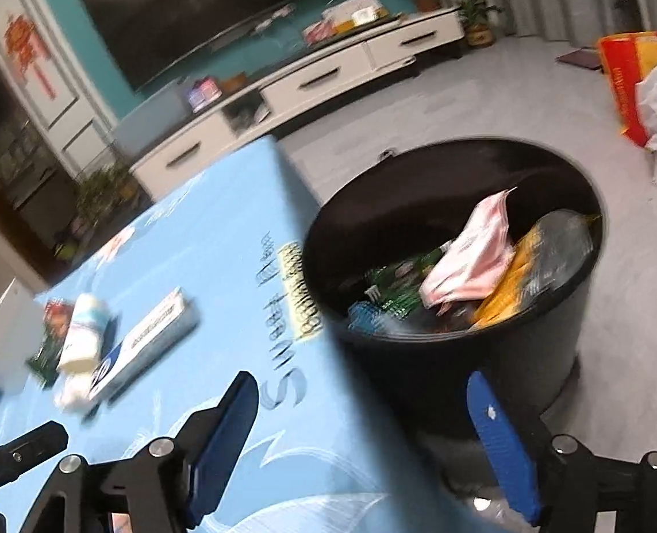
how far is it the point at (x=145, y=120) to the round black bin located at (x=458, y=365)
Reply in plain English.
In the real scene, the point at (x=145, y=120) and the round black bin located at (x=458, y=365) are separated by 201.9 cm, point to point.
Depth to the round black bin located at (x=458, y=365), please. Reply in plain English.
The distance from the camera to the round black bin located at (x=458, y=365) is 17.2 cm.
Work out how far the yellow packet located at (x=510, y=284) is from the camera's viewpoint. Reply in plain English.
Seen from the camera, the yellow packet located at (x=510, y=284) lies at a depth of 19.7 cm.
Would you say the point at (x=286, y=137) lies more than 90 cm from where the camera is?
Yes
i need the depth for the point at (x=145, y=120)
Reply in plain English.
The point at (x=145, y=120) lies at roughly 164.3 cm from the camera.
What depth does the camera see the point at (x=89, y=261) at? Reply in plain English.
The point at (x=89, y=261) has a depth from the camera of 61.9 cm.
